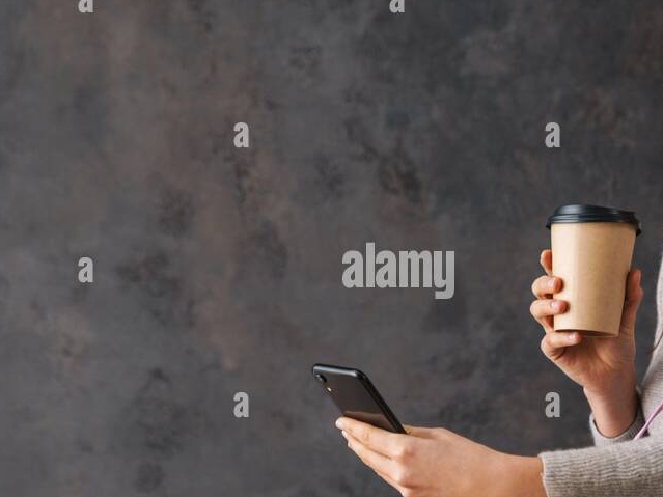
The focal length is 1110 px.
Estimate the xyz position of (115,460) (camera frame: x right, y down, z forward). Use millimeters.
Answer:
(-513, 505, 2653)

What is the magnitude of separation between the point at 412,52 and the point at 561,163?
1.42 ft

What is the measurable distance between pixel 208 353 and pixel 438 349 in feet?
1.78

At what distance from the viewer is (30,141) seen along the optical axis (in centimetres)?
268

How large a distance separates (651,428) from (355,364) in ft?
3.51

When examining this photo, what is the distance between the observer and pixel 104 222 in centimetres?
266

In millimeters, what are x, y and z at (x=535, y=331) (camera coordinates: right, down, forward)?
(477, 194, 2566)

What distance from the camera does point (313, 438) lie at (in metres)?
2.60

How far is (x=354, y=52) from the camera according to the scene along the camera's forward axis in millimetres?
2628

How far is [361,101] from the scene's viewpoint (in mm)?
2622

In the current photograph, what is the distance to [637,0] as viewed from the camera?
2.56m

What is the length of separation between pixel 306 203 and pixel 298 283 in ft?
0.62

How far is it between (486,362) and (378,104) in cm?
65

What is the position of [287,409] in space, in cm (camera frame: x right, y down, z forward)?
(-10, 38, 261)

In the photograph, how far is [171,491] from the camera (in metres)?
2.64

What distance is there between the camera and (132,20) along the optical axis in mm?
2674

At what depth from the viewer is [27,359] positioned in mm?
2668

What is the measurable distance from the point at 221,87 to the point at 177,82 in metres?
0.10
